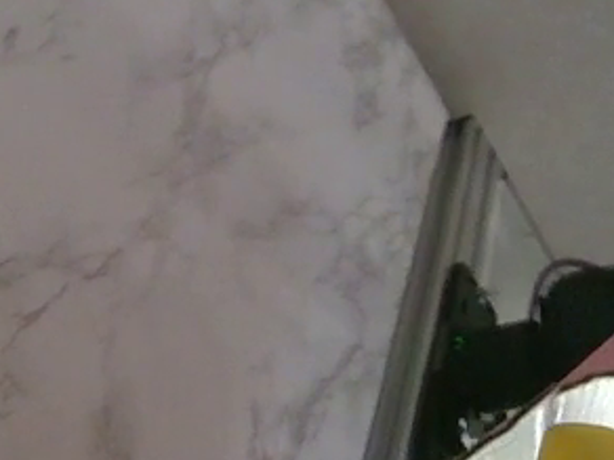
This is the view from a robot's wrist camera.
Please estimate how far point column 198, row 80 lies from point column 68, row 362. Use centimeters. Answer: Looks like 19.8 centimeters.
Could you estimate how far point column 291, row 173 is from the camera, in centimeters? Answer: 52.3 centimeters, roughly.
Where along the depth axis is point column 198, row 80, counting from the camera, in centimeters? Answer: Somewhere near 46.5 centimeters.
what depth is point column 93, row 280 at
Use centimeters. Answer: The depth is 35.4 centimeters.
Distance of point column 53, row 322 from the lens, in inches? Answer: Estimated at 13.0 inches.
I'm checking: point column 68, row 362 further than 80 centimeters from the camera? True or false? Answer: false
